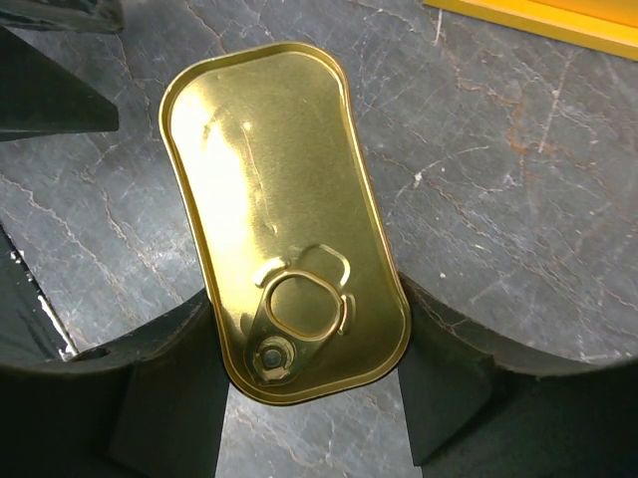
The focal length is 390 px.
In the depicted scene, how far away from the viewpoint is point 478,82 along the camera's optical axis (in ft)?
0.755

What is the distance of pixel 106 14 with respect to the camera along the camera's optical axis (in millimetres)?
124

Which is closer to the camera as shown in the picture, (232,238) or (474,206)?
(232,238)

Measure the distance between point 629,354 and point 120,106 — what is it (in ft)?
1.126

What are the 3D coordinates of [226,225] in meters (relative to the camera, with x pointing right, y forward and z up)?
(-0.027, 0.113, 0.004)

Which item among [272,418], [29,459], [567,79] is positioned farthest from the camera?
[567,79]

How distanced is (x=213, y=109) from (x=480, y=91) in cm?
17.9

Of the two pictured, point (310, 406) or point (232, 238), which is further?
point (310, 406)

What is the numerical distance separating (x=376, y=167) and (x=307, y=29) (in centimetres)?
9.5

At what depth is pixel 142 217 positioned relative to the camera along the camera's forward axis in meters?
0.243

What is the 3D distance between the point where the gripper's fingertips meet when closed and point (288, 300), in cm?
3.8

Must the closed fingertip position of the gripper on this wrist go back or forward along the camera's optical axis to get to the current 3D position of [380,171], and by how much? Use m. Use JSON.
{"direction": "forward", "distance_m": 0.084}

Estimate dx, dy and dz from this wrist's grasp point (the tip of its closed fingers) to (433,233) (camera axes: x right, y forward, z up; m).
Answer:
(0.070, 0.083, 0.021)

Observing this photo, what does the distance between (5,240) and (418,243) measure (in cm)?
26.1

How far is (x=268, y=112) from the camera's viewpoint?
4.56 inches

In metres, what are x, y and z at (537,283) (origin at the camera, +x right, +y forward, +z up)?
(0.130, 0.229, -0.026)

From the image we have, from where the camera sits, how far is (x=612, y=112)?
0.741ft

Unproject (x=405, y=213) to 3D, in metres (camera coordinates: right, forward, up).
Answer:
(0.052, 0.233, 0.016)

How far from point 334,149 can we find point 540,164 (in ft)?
0.558

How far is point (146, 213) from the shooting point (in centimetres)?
24.3

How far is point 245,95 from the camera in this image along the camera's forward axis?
11.6cm

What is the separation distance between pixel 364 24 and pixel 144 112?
5.76 inches

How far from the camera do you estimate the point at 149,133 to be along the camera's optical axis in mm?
242

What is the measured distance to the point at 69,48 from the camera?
245mm

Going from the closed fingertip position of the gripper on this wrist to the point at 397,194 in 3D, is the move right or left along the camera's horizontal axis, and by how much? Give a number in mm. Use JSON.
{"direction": "right", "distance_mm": 49}

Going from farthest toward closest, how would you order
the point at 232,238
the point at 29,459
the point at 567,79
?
1. the point at 567,79
2. the point at 232,238
3. the point at 29,459

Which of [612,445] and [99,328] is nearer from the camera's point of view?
[612,445]
